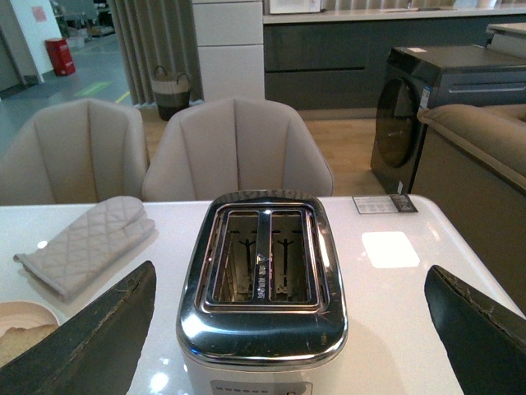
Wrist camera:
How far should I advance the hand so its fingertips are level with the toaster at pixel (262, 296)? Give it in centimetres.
14 centimetres
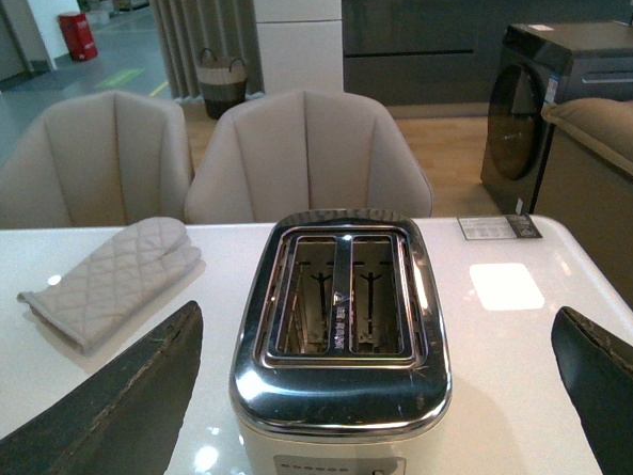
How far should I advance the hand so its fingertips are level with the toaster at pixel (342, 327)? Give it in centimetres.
16 centimetres
